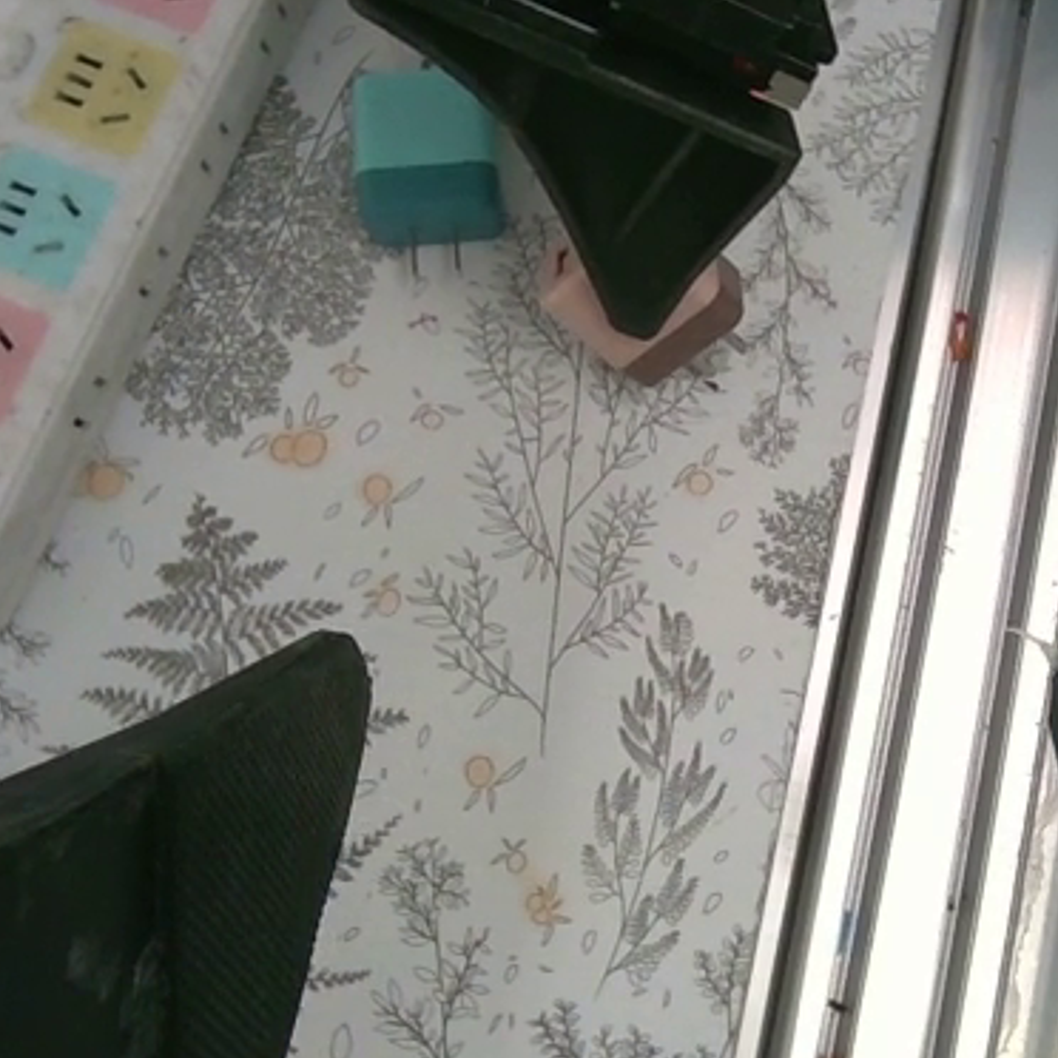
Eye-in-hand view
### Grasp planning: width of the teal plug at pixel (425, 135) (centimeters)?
Around 4.1 centimeters across.

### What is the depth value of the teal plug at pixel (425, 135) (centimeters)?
The teal plug at pixel (425, 135) sits about 32.4 centimeters away.

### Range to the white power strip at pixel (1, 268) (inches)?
12.0 inches, roughly.

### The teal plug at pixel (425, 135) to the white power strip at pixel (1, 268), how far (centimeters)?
I'd say 12.3 centimeters.

